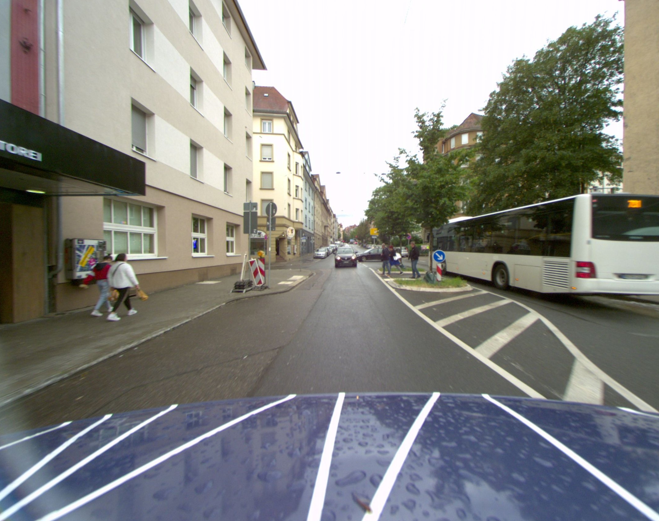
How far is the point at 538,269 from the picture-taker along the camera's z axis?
7994 millimetres

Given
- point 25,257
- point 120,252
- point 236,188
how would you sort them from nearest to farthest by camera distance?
point 25,257
point 120,252
point 236,188

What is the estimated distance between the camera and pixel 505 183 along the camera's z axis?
21.8 m

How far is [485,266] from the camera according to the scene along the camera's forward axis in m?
11.0

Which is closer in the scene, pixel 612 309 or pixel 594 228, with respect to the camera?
pixel 594 228

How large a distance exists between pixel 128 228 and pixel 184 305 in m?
3.66

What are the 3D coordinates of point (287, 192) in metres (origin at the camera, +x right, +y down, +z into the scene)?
(-4.88, -8.06, 33.41)

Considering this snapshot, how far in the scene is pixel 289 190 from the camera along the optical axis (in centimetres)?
3537

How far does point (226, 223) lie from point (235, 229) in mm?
2081

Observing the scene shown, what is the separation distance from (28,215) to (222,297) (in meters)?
5.26

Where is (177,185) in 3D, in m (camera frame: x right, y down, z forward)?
(-6.31, -3.13, 11.93)

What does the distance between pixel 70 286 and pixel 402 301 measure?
8900 mm

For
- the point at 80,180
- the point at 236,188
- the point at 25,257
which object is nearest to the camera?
the point at 80,180

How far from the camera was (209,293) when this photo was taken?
440 inches

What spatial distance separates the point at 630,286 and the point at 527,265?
100 inches

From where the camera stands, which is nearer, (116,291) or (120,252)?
(116,291)

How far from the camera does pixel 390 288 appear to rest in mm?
10870

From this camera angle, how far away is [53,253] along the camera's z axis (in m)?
7.10

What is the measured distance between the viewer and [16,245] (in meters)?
6.48

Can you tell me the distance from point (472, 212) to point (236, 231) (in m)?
19.5

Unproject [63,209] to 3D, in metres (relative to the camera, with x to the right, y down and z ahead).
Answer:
(-6.71, -1.30, 7.40)

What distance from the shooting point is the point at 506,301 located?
8618 mm

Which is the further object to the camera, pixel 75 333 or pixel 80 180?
pixel 75 333
